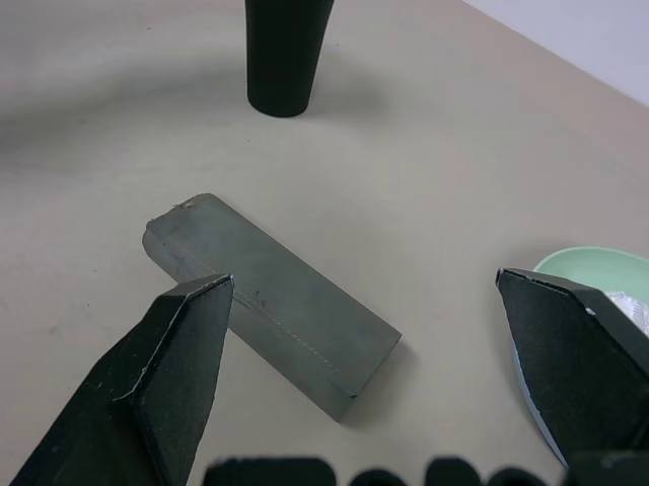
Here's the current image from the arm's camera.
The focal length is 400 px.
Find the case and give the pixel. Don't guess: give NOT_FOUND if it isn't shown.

(x=268, y=305)

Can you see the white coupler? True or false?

false

